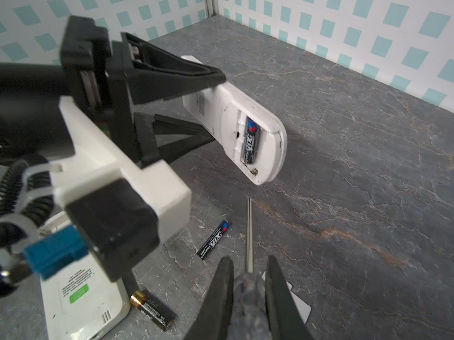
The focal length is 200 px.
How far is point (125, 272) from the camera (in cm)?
9.5
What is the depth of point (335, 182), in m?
0.26
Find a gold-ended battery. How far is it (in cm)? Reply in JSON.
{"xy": [148, 304], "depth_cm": 18.1}
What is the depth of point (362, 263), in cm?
20.1
